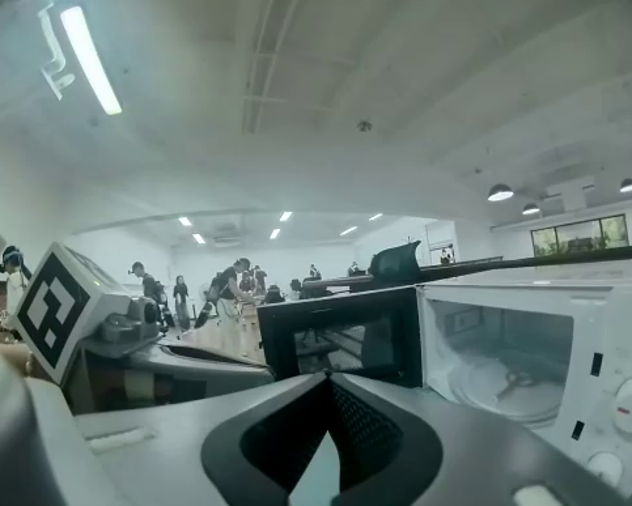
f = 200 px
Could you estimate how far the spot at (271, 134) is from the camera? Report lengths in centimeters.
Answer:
The spot at (271, 134) sits about 239 cm away.
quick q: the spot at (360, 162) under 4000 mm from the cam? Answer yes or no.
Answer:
Yes.
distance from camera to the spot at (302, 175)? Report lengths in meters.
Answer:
2.80 m or so.
